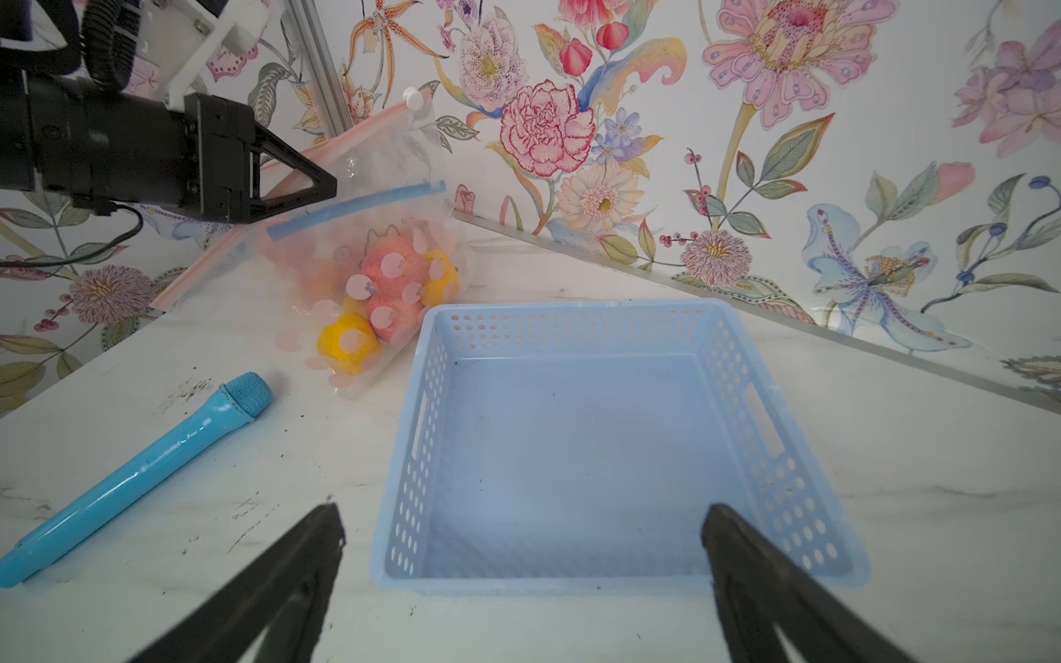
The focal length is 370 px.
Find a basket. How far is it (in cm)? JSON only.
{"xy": [574, 330], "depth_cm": 43.9}
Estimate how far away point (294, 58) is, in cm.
66.0
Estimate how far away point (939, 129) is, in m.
0.36
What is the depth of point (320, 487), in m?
0.38
